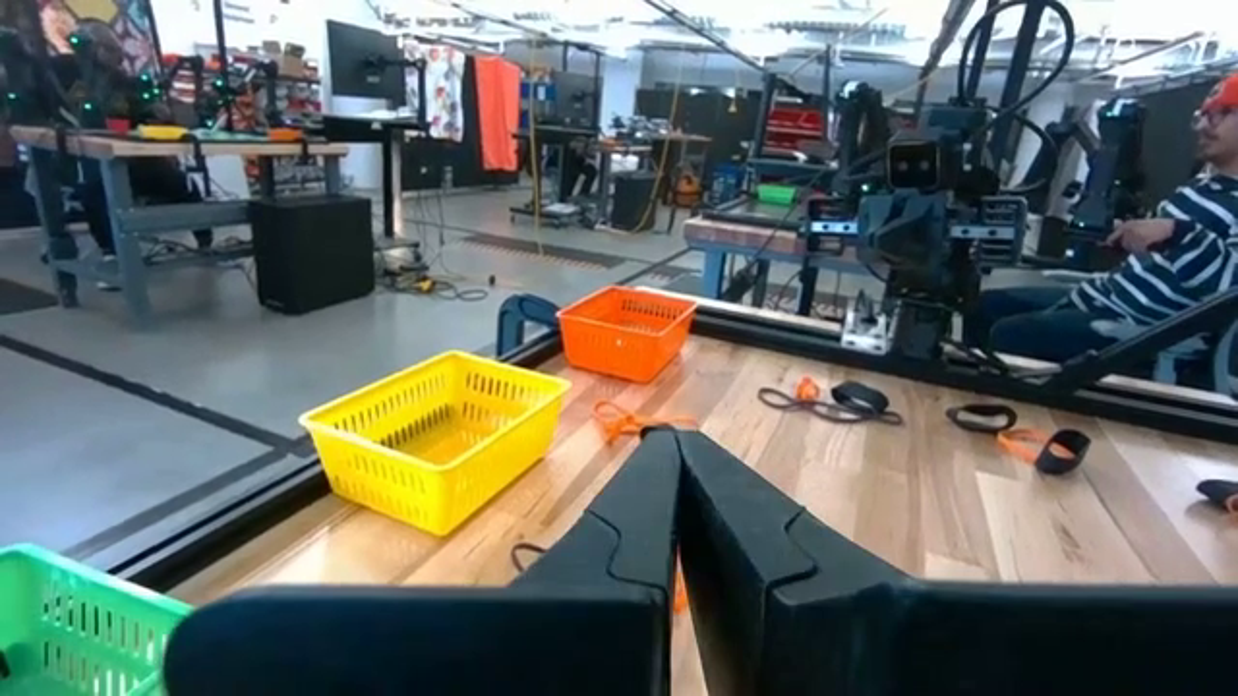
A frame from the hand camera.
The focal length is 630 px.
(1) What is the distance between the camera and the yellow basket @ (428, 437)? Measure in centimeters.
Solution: The camera is 47.5 cm from the yellow basket @ (428, 437).
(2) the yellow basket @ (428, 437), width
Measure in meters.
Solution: Around 0.165 m, I'd say.
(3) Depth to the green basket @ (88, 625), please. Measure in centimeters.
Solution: Approximately 24.4 cm.
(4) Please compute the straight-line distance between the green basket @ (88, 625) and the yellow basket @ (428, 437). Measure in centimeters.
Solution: About 24.3 cm.
